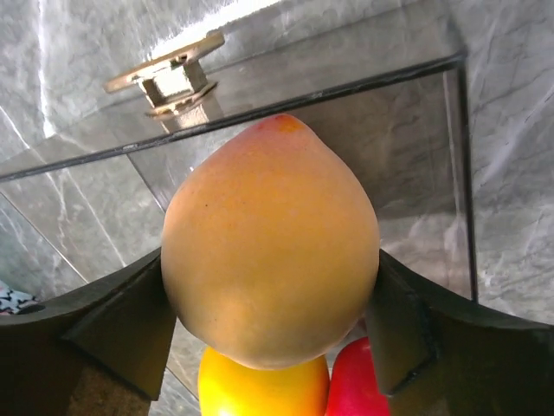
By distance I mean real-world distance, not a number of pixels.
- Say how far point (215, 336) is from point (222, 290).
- They're about 1.5 centimeters apart.
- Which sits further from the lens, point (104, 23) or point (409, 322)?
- Looks like point (104, 23).
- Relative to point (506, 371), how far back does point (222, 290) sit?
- Roughly 3.7 centimeters.
